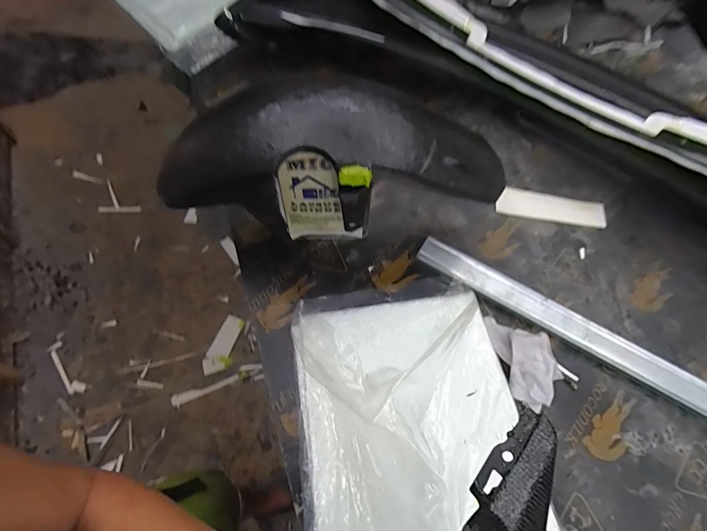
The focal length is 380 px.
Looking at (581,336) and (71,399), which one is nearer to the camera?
(581,336)

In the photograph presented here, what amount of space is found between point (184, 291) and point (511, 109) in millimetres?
1325

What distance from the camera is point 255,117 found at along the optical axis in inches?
19.17

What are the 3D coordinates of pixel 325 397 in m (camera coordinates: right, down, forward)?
(-0.040, 0.189, 0.543)

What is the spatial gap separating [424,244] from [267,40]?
62.8 cm

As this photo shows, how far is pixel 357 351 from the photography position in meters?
0.577

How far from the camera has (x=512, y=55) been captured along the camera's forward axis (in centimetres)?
79.8

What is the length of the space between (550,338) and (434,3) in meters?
0.753

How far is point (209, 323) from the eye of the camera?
144.0 cm

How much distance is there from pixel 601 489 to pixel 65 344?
1.647 meters

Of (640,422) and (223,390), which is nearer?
(640,422)

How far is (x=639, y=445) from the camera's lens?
1.784 feet

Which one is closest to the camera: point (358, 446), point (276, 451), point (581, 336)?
point (358, 446)

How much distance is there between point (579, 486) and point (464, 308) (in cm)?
28.1

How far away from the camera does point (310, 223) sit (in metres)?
0.632

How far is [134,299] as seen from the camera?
1475 millimetres

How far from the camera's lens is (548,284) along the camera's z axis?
64.8 centimetres

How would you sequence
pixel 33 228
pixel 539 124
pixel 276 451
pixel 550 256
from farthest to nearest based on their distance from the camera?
pixel 33 228 > pixel 276 451 > pixel 539 124 > pixel 550 256

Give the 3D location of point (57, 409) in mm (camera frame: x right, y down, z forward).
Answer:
(-1003, 489, 1286)

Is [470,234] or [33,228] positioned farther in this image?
[33,228]

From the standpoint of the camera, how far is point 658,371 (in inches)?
22.39

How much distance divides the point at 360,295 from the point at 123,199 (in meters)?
1.466

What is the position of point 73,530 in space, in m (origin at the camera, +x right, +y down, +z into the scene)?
(-0.231, 0.219, 0.313)
